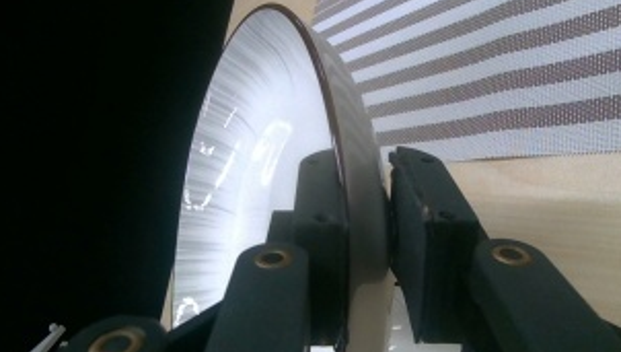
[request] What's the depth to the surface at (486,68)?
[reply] 25.5 centimetres
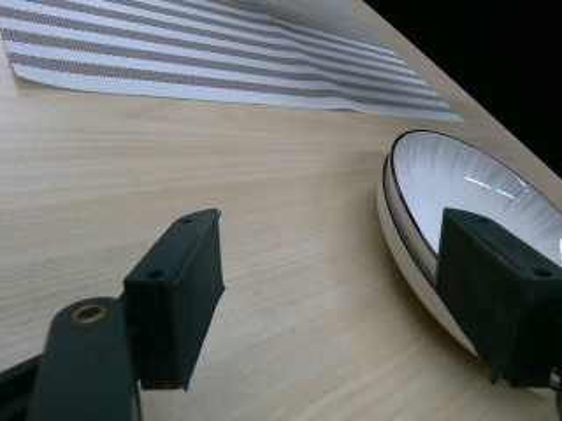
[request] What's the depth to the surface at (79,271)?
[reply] 13.6 centimetres
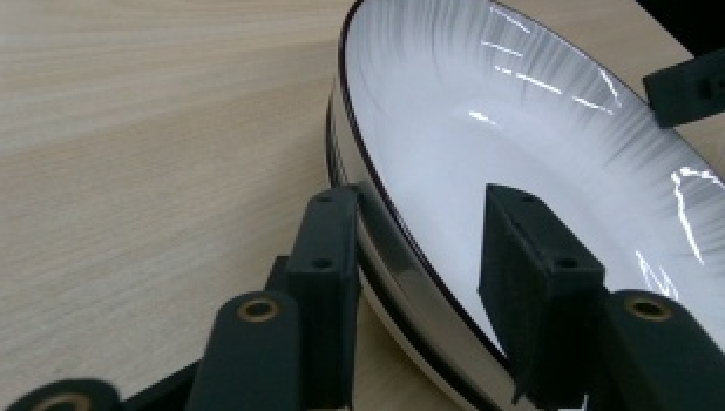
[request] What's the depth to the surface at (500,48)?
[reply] 21.8 centimetres
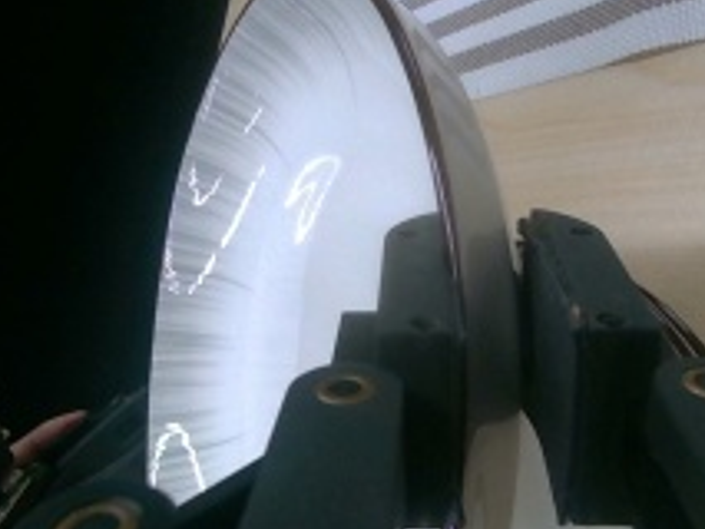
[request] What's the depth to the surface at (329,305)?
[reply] 20.4 centimetres
